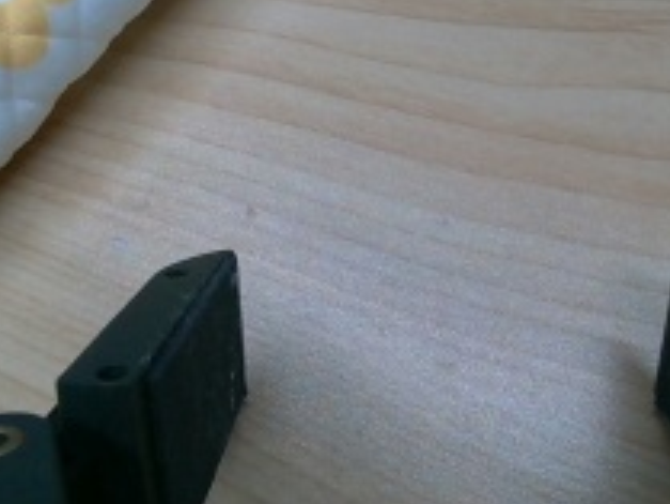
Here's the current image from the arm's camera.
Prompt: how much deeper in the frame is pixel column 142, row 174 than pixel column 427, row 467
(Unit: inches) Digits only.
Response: 1.2

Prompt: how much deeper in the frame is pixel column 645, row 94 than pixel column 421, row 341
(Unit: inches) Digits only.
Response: 0.9

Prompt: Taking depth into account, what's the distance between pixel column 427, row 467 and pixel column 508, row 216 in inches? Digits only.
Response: 1.8

